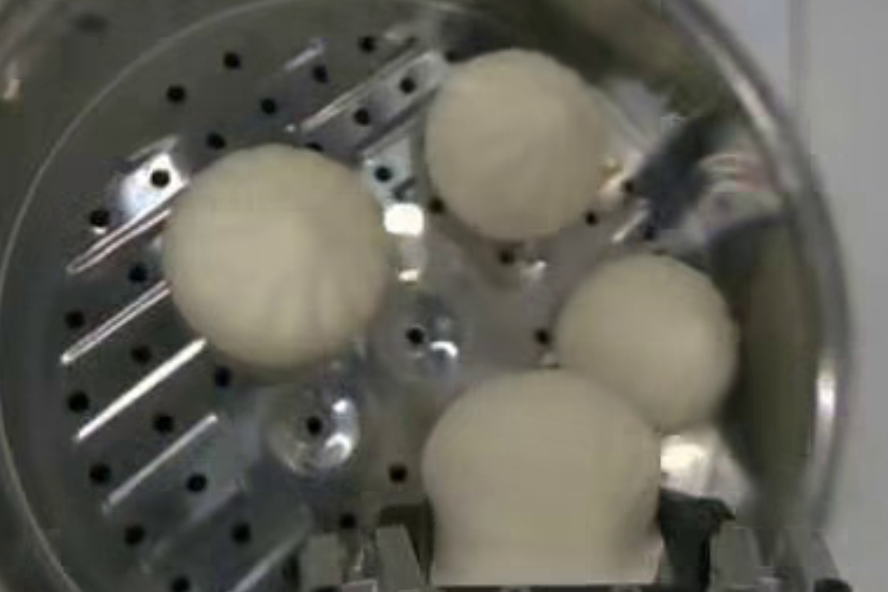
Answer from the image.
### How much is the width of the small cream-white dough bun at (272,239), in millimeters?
69

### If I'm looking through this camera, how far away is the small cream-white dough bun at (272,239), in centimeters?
23.5

